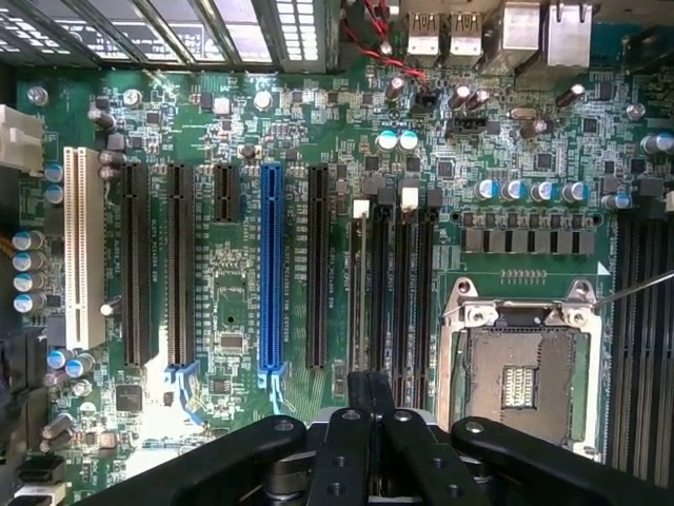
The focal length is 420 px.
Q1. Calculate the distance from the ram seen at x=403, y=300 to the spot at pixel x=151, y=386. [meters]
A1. about 0.124 m

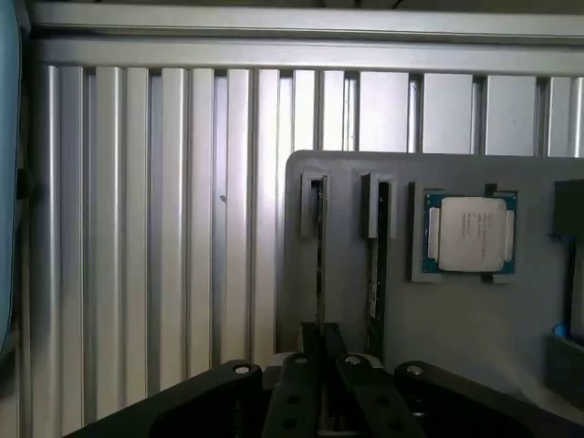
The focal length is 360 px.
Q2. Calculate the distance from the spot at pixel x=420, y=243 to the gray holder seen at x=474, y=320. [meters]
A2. about 0.062 m

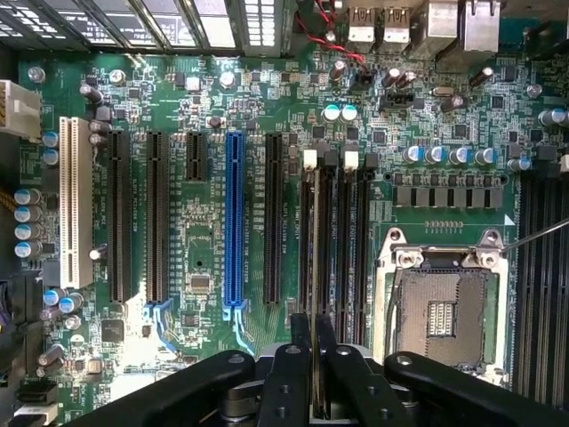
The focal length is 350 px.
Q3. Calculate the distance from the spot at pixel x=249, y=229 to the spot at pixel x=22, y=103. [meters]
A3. about 0.126 m

